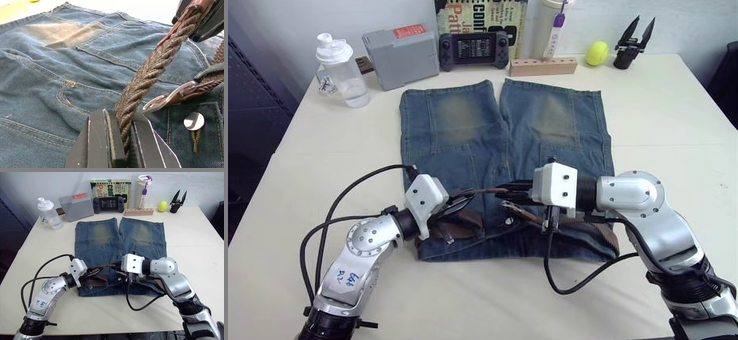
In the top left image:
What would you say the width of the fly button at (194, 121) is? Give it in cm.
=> 1.8 cm.
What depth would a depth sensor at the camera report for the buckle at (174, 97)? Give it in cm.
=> 17.5 cm.
